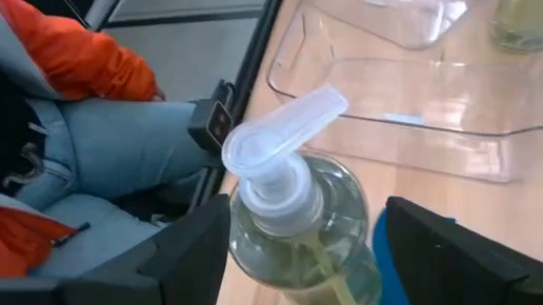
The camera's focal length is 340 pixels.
depth of the spot at x=462, y=23 - 42.0 centimetres.
depth of the spot at x=262, y=150 - 10.4 centimetres.
depth of the spot at x=462, y=77 - 38.1 centimetres.
depth of the spot at x=496, y=118 - 34.5 centimetres.
